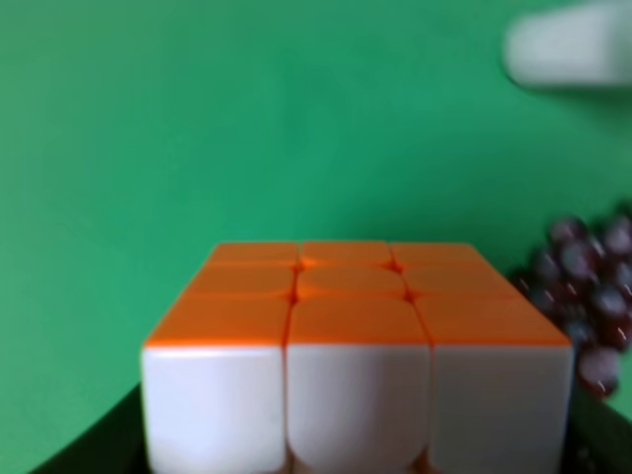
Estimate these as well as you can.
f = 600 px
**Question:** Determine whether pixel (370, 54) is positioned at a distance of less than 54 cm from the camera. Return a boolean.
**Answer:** True

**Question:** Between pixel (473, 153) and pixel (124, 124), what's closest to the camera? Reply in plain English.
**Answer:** Pixel (124, 124), I think.

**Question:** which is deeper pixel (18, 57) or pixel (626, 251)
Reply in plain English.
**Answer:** Pixel (626, 251), I'd say.

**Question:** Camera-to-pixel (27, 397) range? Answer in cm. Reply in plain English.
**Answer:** 28.8 cm from the camera.

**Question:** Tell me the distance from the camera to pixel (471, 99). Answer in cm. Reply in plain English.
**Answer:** Looks like 31.8 cm.

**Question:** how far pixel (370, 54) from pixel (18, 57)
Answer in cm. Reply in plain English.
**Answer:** approx 16.0 cm

